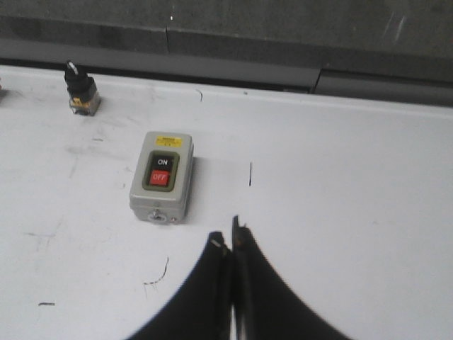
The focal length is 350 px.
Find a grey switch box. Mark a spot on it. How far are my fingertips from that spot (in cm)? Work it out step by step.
Where the fingertips would meet: at (233, 257), depth ≈ 11.7 cm
Grey switch box: at (161, 183), depth ≈ 36.3 cm
Ahead = object depth - fingertip depth = 36.3 - 11.7 = 24.6 cm
Right of the fingertips ≈ -6.9 cm
Down from the fingertips ≈ -0.9 cm
Distance = √(ahead² + right² + down²) = √(24.6² + (-6.9)² + (-0.9)²) = 25.6 cm
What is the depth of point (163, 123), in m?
0.487
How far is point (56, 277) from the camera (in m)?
0.350
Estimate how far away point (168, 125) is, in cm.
48.4
